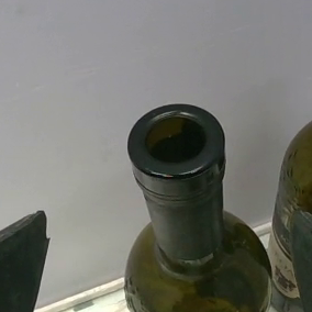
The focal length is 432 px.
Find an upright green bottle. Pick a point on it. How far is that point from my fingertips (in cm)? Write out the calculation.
Where the fingertips would meet: at (166, 223), depth ≈ 14.9 cm
Upright green bottle: at (197, 307), depth ≈ 18.9 cm
Ahead = object depth − fingertip depth = 18.9 − 14.9 = 4.0 cm
Right of the fingertips ≈ 1.2 cm
Down from the fingertips ≈ 4.2 cm
Straight-line distance = √(ahead² + right² + down²) = √(4.0² + 1.2² + 4.2²) = 5.9 cm
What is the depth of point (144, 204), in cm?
34.6
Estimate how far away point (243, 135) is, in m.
0.32
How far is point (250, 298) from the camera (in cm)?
20.0
